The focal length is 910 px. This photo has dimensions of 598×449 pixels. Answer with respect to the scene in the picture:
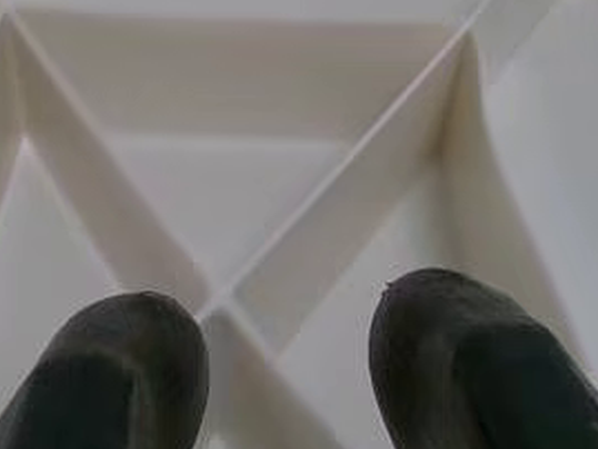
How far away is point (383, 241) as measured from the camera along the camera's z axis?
6.79 inches

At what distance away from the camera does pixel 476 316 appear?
0.09m

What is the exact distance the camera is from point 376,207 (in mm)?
171

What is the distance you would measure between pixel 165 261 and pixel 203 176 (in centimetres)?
4.0

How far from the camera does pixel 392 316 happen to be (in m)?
0.10

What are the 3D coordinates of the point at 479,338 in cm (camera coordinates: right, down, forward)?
(1.5, 1.0, 8.1)

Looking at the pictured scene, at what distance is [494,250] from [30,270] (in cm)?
8.4

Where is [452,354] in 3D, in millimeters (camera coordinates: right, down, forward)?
(13, 11, 81)

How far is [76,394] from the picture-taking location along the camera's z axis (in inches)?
2.83

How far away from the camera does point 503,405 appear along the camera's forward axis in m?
0.07

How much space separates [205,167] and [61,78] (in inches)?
1.36

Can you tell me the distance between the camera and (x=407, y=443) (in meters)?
0.09

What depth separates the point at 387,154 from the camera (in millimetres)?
169

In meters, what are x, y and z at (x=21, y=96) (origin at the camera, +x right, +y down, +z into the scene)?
(-0.055, -0.025, 0.174)

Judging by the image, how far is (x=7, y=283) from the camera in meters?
0.16
